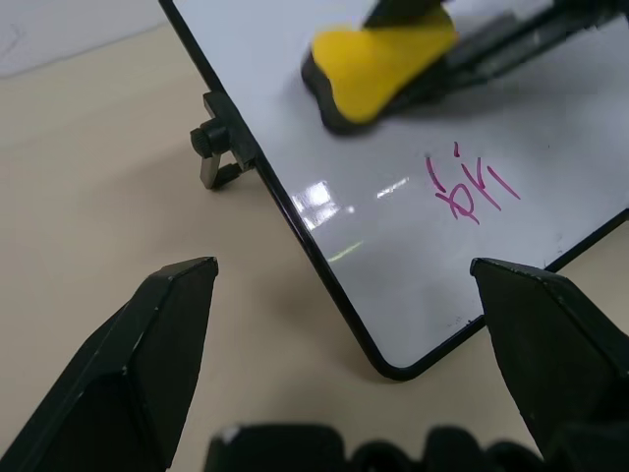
<question>Which one is closer to the lens, the point at (x=414, y=384) or the point at (x=523, y=316), in this image? Return JSON.</question>
<answer>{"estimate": "point at (x=523, y=316)"}</answer>
<question>Looking at this photo, would you say the point at (x=338, y=217) is nearer to the camera than the point at (x=486, y=271)? Return JSON.</question>
<answer>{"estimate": false}</answer>
<question>What distance separates the point at (x=414, y=384) from the point at (x=425, y=377)? I need it in cm. Return JSON.</question>
<answer>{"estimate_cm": 0.5}</answer>
<question>Would you say the point at (x=425, y=377) sits under 9 cm away from the camera? Return JSON.</question>
<answer>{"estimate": false}</answer>
<question>Depth estimate for the point at (x=375, y=327), please. I need it in cm. Return JSON.</question>
<answer>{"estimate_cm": 14.9}</answer>
